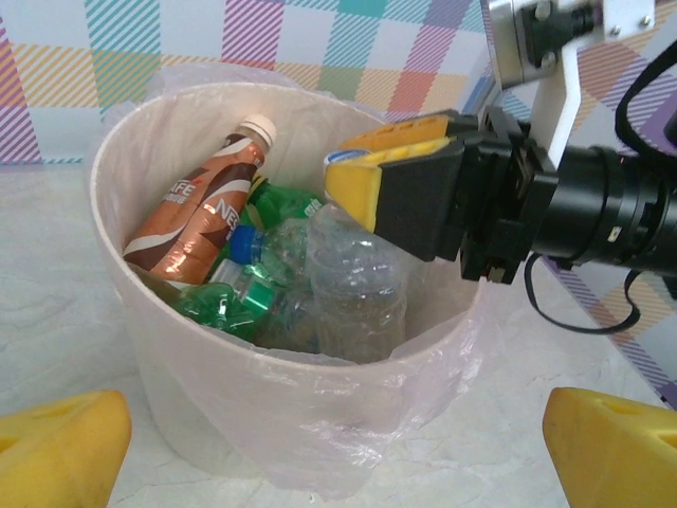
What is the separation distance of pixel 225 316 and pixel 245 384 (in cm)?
9.2

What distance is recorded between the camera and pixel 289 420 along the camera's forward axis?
0.205 m

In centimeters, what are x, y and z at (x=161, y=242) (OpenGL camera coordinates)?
(-11.9, 0.9, -28.8)

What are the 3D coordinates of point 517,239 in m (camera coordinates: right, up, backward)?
(0.082, 0.007, -0.183)

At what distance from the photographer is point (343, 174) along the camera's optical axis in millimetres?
211

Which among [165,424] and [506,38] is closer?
[506,38]

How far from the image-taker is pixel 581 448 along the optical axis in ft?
0.263

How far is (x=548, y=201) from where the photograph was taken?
0.171m

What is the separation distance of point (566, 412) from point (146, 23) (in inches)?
25.56

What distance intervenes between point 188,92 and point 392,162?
206 millimetres

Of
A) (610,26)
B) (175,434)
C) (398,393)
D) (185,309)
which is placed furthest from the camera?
(175,434)

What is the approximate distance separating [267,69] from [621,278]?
73.6cm

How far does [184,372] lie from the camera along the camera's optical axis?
211 millimetres

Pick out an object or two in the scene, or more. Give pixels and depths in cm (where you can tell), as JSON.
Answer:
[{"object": "brown bottle", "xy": [201, 217], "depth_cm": 30.1}, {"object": "clear bottle", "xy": [354, 286]}]

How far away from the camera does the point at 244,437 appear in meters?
0.218

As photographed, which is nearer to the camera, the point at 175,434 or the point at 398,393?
the point at 398,393

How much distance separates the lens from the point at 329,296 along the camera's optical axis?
0.890ft

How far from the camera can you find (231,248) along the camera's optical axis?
34.0 centimetres
